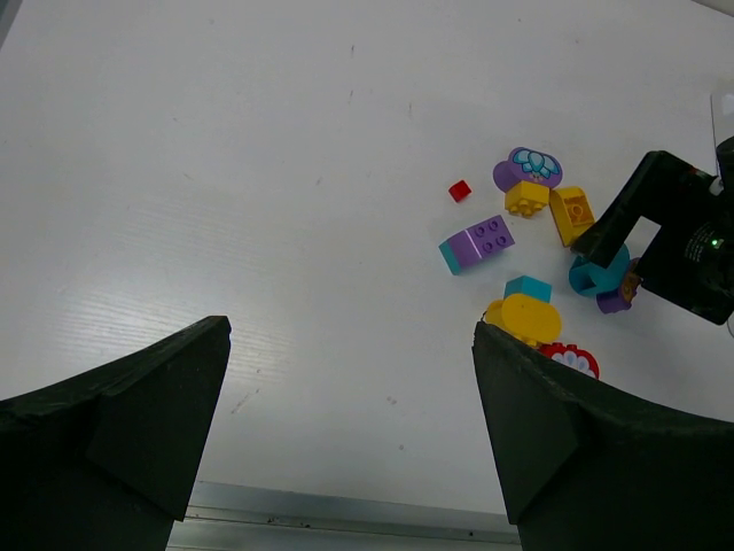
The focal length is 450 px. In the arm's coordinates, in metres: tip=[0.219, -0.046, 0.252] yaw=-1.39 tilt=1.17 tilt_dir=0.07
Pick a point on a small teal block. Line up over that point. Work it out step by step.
Small teal block: at (529, 286)
Spot straight below the gripper: (283, 374)
Gap right in the picture ≈ 0.220 m
Gap up in the picture ≈ 0.084 m
Picture right, in the arm's axes = (cos(yaw), sin(yaw)) = (cos(-1.39), sin(-1.39)) = (0.180, -0.984)
Picture up, in the arm's axes = (-sin(yaw), cos(yaw)) = (0.984, 0.180)
Move = gap right · picture right + gap up · picture up = 0.220 · (0.180, -0.984) + 0.084 · (0.984, 0.180) = (0.122, -0.201) m
New position = tip + move = (0.219, -0.046) + (0.122, -0.201) = (0.341, -0.247) m
Distance to move = √(0.122² + (-0.201)²) = 0.235 m
Lined up to begin with (within 0.02 m)? 0.235 ≥ 0.02, so no
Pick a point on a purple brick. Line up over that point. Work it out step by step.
Purple brick: at (473, 246)
Spot straight below the gripper: (283, 374)
Gap right in the picture ≈ 0.159 m
Gap up in the picture ≈ 0.115 m
Picture right, in the arm's axes = (cos(yaw), sin(yaw)) = (cos(-1.39), sin(-1.39)) = (0.180, -0.984)
Picture up, in the arm's axes = (-sin(yaw), cos(yaw)) = (0.984, 0.180)
Move = gap right · picture right + gap up · picture up = 0.159 · (0.180, -0.984) + 0.115 · (0.984, 0.180) = (0.142, -0.136) m
New position = tip + move = (0.219, -0.046) + (0.142, -0.136) = (0.361, -0.182) m
Distance to move = √(0.142² + (-0.136)²) = 0.197 m
Lined up to begin with (within 0.02 m)? 0.197 ≥ 0.02, so no
